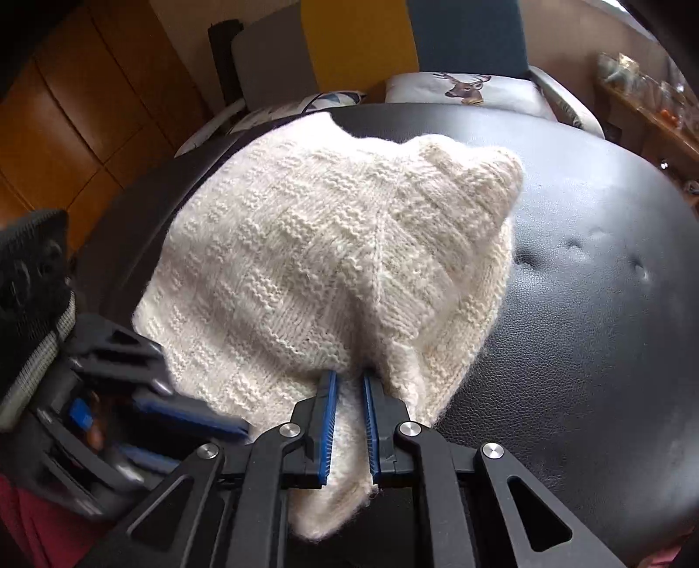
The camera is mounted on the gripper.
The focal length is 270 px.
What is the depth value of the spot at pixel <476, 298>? Approximately 126 mm.
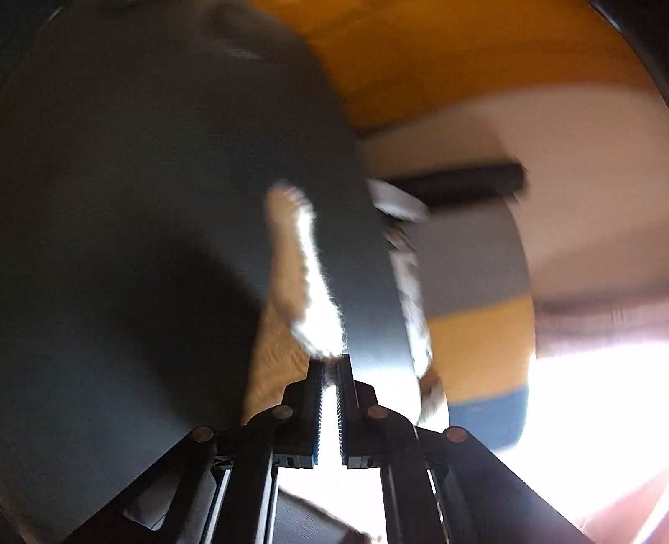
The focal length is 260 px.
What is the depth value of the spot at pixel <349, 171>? Approximately 363 mm.
